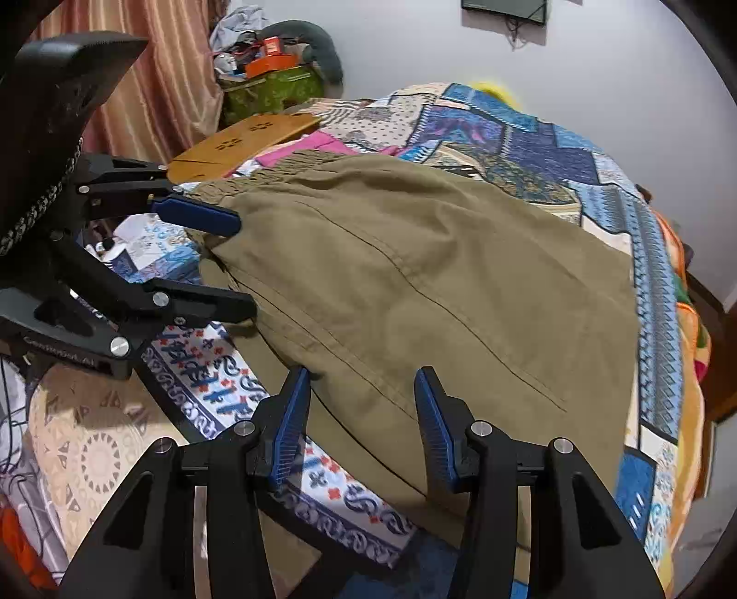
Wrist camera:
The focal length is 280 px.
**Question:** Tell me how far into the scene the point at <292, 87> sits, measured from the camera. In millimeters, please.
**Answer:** About 1194 mm.

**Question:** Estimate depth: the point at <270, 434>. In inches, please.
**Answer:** About 2.9 in.

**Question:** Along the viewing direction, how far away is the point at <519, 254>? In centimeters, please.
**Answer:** About 16.4 cm.

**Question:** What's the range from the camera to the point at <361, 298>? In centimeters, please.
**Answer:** About 13.6 cm.

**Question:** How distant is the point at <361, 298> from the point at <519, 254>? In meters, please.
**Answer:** About 0.113 m.

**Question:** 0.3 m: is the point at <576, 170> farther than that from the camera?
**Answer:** Yes.

